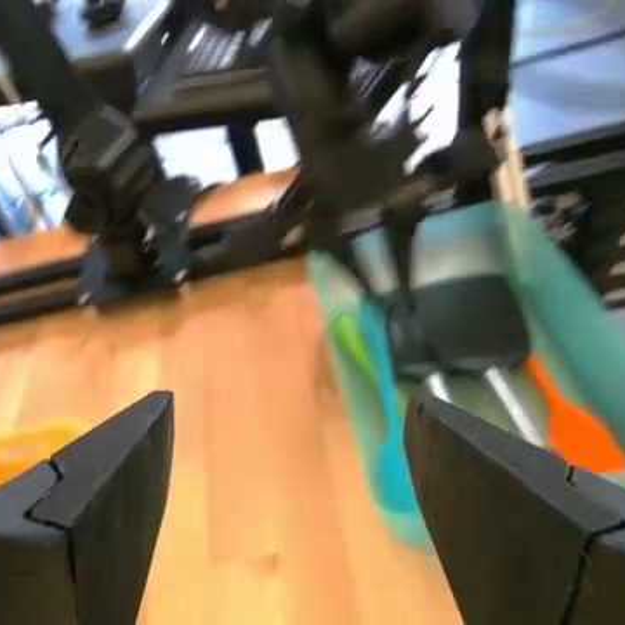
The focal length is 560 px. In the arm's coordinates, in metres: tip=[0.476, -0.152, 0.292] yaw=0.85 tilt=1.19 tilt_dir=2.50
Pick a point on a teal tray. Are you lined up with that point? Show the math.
Teal tray: pixel (615, 375)
Where the gripper would land if lowered straight down: below the picture
Offset right in the picture: about 0.199 m
Offset up in the picture: about 0.186 m
Picture right, in the arm's axes = (cos(yaw), sin(yaw)) = (cos(0.85), sin(0.85)) = (0.660, 0.751)
Picture up, in the arm's axes = (-sin(yaw), cos(yaw)) = (-0.751, 0.660)
Move = offset right * picture right + offset up * picture up = 0.199 * (0.660, 0.751) + 0.186 * (-0.751, 0.660) = (-0.008, 0.272) m
Target = tip + move = (0.476, -0.152) + (-0.008, 0.272) = (0.468, 0.120) m
Distance to move = sqrt((-0.008)^2 + 0.272^2) = 0.272 m
Lined up (within 0.02 m)? 0.272 >= 0.02, so no
